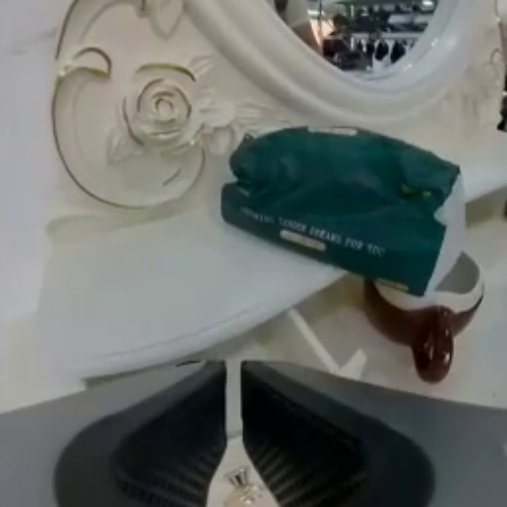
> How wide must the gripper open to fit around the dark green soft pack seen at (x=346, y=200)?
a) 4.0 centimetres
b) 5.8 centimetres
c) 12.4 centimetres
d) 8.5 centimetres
d
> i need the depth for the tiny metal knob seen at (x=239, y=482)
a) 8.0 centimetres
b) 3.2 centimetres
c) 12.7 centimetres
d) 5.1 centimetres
c
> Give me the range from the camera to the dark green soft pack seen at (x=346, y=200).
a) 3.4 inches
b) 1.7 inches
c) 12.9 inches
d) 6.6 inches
d
